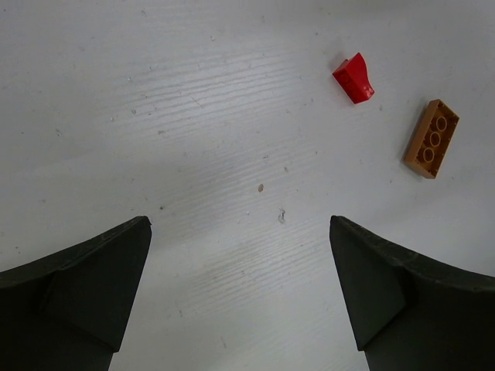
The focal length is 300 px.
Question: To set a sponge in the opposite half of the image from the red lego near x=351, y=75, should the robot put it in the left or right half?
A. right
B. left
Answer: B.

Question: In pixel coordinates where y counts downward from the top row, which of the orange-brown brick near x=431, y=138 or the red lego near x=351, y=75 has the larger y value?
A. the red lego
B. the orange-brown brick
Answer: B.

